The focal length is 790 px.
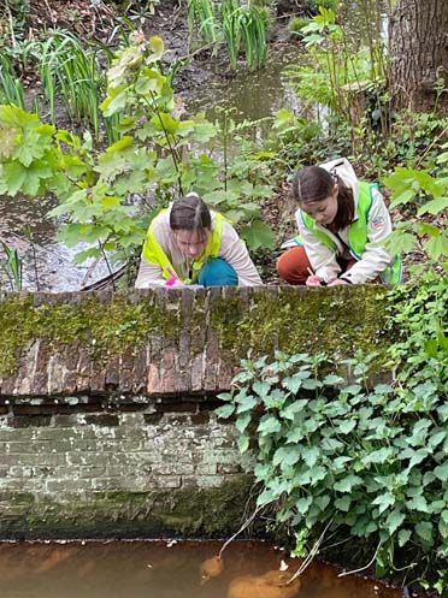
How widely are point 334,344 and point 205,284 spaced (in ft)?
2.78

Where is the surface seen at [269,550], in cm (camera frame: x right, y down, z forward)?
(18, 97, 310)

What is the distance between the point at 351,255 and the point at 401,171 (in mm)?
1305

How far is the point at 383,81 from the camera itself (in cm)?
501

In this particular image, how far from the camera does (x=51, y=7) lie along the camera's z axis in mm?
8738

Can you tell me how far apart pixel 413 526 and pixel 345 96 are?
10.7 feet

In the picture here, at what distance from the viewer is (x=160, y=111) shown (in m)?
3.60

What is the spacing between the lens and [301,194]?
326 centimetres

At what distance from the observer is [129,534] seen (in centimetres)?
320

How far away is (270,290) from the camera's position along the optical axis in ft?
9.99

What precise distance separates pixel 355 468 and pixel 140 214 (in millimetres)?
2345

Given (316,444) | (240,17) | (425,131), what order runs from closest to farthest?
(316,444), (425,131), (240,17)

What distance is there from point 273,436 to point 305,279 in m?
1.13

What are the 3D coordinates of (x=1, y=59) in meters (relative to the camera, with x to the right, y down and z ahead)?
(-1.66, -1.79, 5.89)

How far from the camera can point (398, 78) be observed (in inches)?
186

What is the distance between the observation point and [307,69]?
5893 mm

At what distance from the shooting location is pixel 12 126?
3284 mm

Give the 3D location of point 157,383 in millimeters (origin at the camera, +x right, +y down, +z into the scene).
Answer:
(-246, 311, 2944)

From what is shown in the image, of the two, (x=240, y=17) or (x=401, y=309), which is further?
(x=240, y=17)

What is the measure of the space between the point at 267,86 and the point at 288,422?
571cm

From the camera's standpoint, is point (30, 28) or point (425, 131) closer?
point (425, 131)

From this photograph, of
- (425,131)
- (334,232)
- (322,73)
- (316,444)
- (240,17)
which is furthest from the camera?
(240,17)

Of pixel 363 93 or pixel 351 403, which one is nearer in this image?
pixel 351 403
